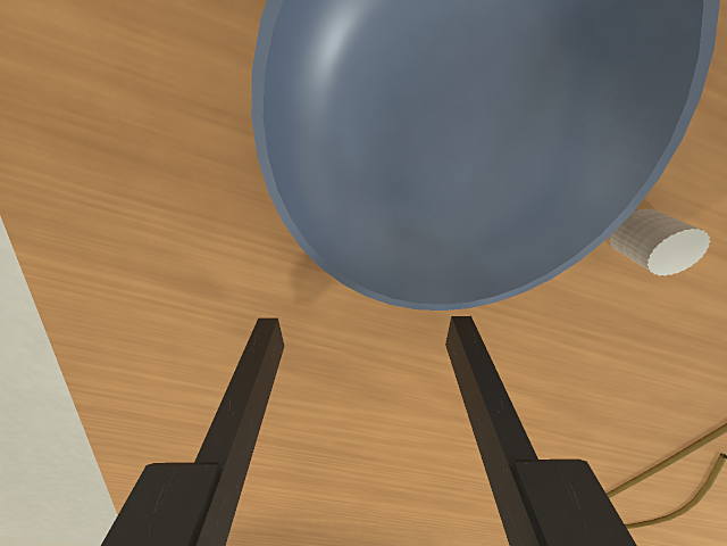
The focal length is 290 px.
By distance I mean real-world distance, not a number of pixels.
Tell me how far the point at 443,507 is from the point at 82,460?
2.739 meters

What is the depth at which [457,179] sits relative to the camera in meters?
0.100

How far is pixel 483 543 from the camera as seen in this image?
316mm

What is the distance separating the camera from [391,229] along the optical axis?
0.357 feet

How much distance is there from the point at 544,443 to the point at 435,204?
201mm

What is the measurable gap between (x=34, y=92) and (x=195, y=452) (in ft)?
0.750

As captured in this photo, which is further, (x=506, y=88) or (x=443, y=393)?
(x=443, y=393)

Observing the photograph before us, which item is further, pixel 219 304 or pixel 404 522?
pixel 404 522

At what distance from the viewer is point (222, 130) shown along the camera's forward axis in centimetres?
9.6

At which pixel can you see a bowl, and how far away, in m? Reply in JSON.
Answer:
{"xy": [469, 133], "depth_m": 0.092}

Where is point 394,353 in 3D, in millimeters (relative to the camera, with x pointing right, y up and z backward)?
(17, -43, -153)

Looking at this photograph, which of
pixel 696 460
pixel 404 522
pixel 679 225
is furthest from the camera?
pixel 404 522

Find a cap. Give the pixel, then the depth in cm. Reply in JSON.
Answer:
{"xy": [660, 241], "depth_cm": 9.6}

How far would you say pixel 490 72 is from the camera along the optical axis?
83 mm

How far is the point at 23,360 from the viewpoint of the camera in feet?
4.476

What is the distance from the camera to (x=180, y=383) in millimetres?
170

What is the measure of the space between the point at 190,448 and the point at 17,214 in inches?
7.17

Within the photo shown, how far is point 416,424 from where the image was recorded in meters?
0.191

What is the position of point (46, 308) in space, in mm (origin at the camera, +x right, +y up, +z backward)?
(-155, -17, -140)
